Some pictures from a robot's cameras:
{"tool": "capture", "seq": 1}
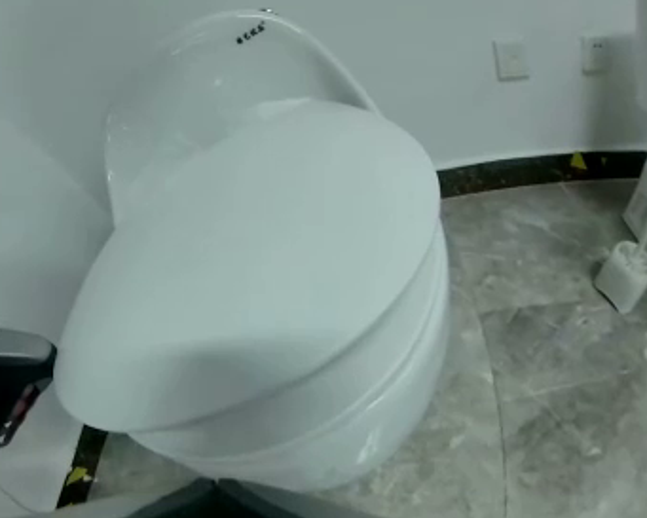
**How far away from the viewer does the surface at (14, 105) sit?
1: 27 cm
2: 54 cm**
2

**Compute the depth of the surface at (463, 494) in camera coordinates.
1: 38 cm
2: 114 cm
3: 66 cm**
1

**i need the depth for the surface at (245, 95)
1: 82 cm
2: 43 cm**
2

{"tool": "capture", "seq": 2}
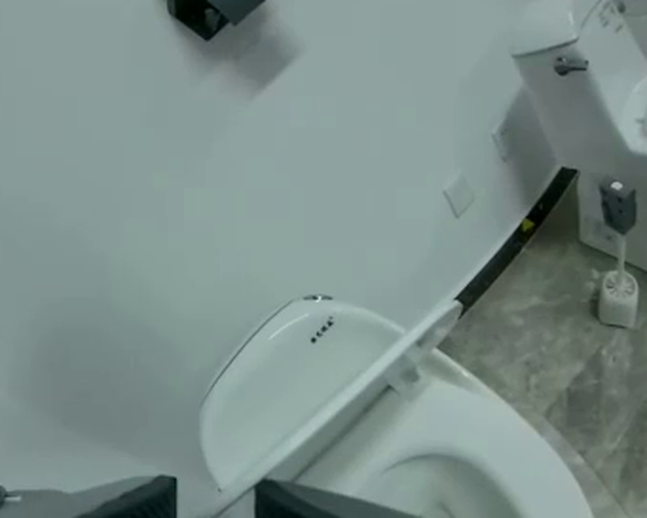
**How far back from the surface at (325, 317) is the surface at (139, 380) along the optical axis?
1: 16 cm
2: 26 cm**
1

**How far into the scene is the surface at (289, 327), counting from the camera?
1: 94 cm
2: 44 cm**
2

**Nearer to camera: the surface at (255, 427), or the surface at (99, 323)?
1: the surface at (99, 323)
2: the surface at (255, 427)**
2

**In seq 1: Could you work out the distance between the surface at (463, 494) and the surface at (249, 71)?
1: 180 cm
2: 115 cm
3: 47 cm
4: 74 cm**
4

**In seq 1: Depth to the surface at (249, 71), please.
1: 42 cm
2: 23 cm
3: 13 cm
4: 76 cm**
1

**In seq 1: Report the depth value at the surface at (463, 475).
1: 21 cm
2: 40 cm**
2

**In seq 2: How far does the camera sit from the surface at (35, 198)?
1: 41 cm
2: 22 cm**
1

